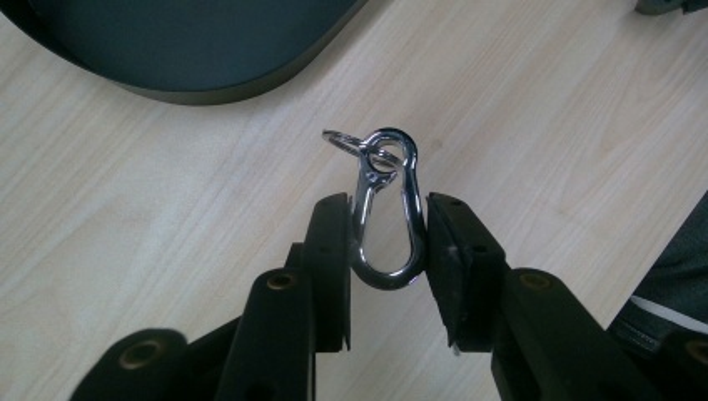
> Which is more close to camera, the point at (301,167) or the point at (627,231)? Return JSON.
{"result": "point at (301,167)"}
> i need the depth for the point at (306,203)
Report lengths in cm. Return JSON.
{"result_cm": 18.1}
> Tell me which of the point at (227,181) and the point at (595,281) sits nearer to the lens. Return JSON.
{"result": "point at (227,181)"}
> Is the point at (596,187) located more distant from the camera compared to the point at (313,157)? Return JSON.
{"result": true}
